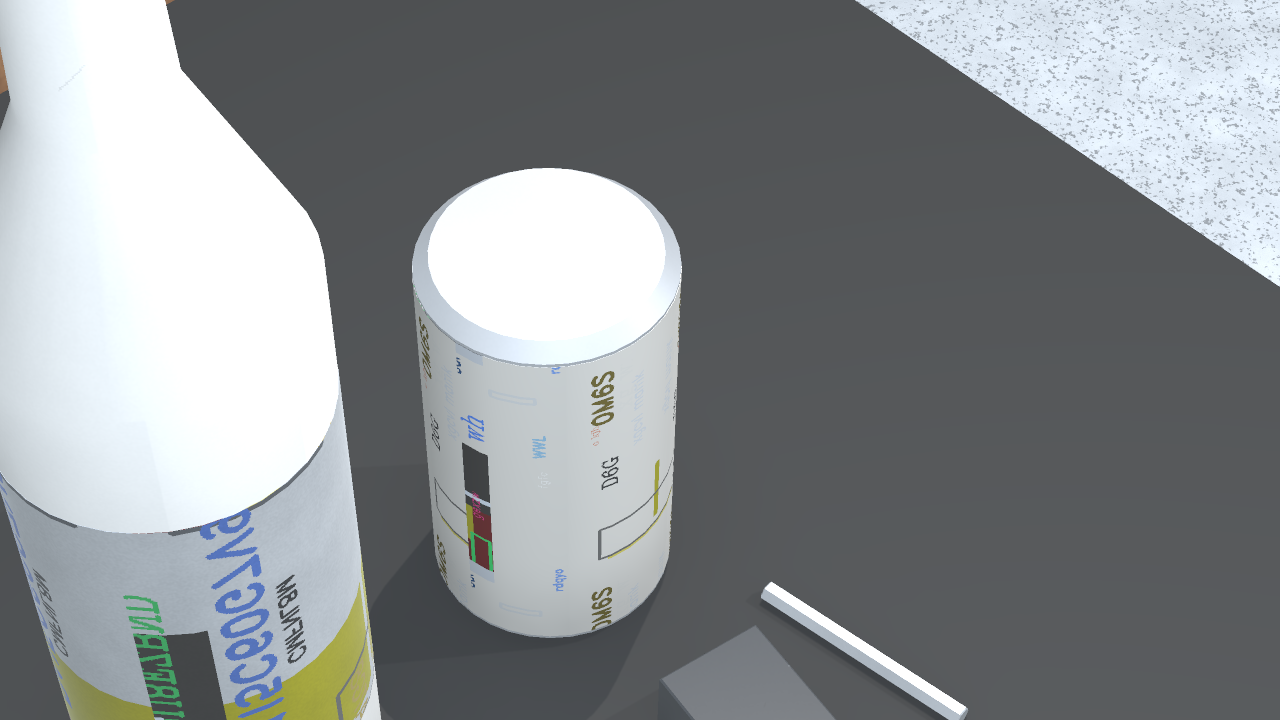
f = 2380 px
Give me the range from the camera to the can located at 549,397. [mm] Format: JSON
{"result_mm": 571}
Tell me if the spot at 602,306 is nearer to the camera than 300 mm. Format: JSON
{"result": false}
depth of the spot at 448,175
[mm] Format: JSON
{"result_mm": 770}
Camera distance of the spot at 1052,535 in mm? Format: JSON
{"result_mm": 679}
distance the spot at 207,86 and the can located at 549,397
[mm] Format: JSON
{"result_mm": 275}
